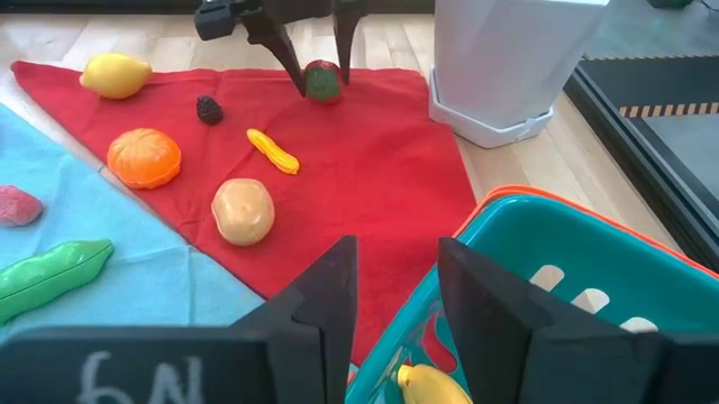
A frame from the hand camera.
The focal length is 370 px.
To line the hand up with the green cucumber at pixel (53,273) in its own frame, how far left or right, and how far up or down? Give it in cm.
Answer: left by 20.6 and down by 6.9
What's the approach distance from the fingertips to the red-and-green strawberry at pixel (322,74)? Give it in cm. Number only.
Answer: 28.1
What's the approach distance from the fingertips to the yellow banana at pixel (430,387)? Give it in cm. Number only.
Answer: 5.3
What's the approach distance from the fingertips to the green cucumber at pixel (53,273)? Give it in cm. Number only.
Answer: 10.3
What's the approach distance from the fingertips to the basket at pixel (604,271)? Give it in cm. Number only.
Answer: 8.3
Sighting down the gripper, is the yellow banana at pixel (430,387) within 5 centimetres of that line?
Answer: No
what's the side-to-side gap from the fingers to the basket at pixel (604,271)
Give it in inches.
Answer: right by 5.1
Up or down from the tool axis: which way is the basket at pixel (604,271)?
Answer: down
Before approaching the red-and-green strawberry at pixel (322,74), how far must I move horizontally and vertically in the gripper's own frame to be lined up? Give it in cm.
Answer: left by 4.6 and up by 4.6
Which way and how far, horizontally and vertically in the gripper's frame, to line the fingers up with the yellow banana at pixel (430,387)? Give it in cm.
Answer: right by 2.9 and down by 10.9
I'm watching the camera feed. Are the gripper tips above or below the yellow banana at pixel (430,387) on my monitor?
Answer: Above
